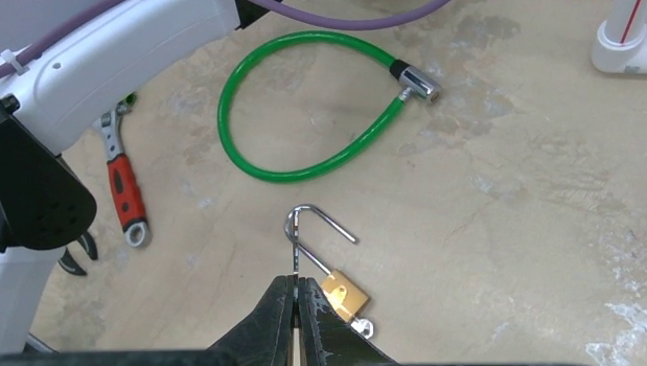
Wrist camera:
Give the depth of the point at (499,100) relative to the camera. [inches] Answer in JSON.
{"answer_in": 17.6}
nearer the camera? the point at (146,12) or the point at (538,259)
Answer in JSON.
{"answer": "point at (146,12)"}
is the point at (326,231) more distant from the lens than the point at (67,277)
Answer in JSON.
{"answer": false}
I need the actual distance from the point at (499,100) to the point at (326,231), not the on-screen one. [inches] Answer in JSON.
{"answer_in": 8.3}
how far is the point at (141,280) from the point at (332,222) in real life
[inches] Answer in JSON.
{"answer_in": 10.0}
